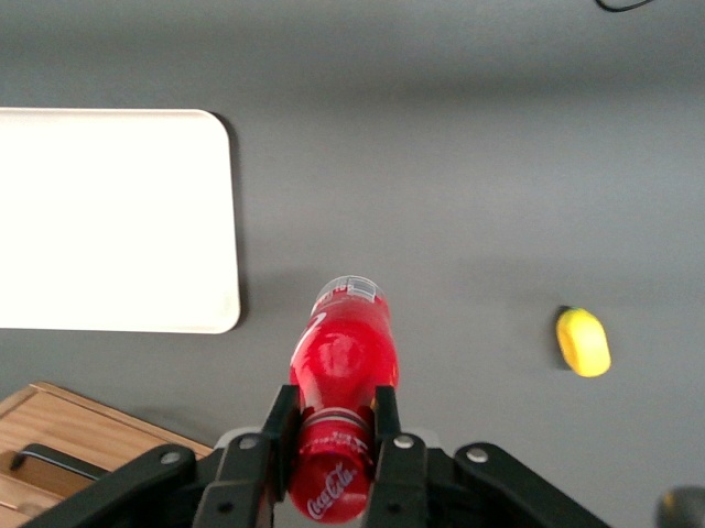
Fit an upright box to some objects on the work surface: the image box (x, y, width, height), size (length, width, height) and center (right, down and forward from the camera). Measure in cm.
- yellow oval object: [556, 308, 55, 69], [7.6, 4.6, 4.9], [26.8, 8.8, 49.8] cm

